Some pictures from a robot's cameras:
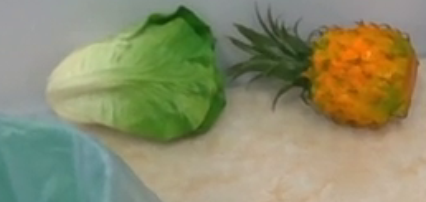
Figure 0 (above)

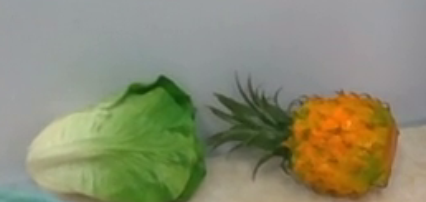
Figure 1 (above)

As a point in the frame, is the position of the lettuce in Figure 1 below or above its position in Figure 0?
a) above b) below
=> b
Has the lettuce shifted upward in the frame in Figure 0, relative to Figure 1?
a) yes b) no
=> a
